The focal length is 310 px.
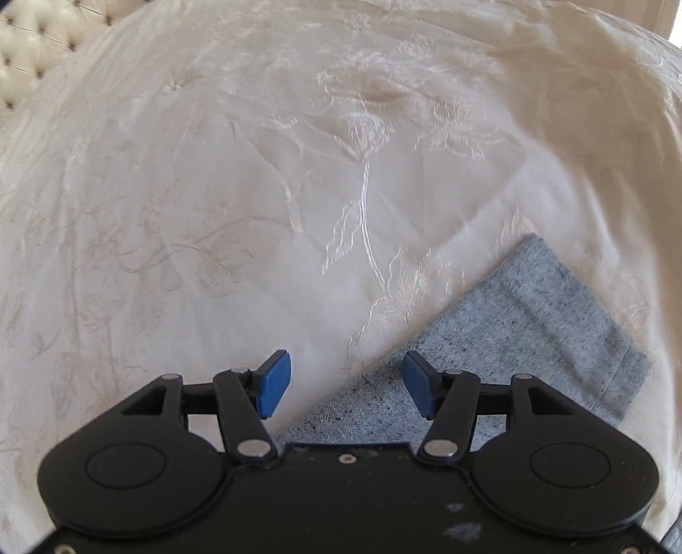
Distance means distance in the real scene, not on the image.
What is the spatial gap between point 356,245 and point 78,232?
0.991ft

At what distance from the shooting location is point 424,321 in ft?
0.579

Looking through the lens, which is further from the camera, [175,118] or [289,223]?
[175,118]

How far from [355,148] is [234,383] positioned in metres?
0.202

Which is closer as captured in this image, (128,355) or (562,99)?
(128,355)

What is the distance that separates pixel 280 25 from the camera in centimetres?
37.8

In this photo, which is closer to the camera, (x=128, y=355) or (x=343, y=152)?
(x=128, y=355)

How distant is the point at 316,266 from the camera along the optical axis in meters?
0.196

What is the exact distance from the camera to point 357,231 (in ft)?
0.667

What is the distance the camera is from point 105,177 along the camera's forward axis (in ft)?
0.940

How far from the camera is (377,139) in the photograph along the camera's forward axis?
0.236 meters

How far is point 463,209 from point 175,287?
0.207 m

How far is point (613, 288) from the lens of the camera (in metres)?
0.172

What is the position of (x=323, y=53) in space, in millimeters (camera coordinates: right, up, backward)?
(-29, 264, -310)

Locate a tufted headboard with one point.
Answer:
(25, 46)

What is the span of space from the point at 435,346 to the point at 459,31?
0.398 meters

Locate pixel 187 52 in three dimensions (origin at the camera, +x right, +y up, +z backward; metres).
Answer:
(-0.286, 0.401, -0.409)

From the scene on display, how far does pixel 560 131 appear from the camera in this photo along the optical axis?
223mm
